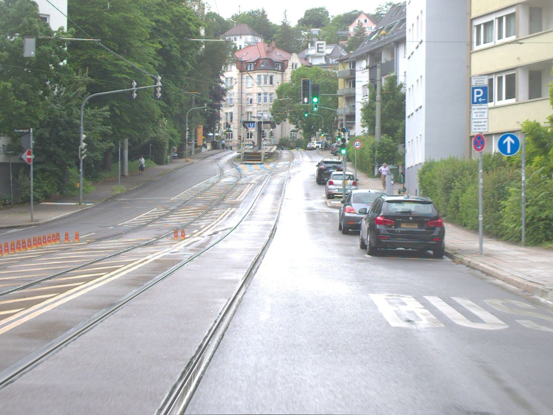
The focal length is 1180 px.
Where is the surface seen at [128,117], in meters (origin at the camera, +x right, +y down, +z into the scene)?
(-9.72, -5.85, 77.36)

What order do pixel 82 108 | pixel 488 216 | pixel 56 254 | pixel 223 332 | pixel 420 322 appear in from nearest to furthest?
1. pixel 223 332
2. pixel 420 322
3. pixel 56 254
4. pixel 488 216
5. pixel 82 108

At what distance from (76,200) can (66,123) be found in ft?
16.3

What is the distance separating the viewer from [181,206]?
2157 inches

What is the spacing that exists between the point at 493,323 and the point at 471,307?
178 cm

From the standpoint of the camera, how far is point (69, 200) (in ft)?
200

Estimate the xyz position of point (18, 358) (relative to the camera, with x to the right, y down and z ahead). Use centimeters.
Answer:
(-228, 133, 1047)

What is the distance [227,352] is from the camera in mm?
10918

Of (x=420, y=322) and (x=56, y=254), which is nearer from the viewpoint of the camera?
(x=420, y=322)

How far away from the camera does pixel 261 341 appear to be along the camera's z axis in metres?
11.9

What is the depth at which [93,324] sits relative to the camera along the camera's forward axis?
13043mm

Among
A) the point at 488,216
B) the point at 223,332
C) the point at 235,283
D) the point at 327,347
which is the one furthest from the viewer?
the point at 488,216

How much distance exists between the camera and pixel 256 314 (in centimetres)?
1401

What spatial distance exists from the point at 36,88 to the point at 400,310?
138 ft

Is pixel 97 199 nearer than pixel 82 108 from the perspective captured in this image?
Yes

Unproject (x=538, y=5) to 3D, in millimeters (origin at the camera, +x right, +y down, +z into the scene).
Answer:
(11379, -8701, 51590)

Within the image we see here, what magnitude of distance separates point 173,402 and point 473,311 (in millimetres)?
7188

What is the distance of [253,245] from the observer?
2961cm

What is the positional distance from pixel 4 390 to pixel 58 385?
1.47 feet

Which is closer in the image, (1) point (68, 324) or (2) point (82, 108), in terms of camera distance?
(1) point (68, 324)

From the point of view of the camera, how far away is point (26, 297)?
52.2 feet

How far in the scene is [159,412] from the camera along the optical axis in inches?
316

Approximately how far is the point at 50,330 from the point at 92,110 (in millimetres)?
53144
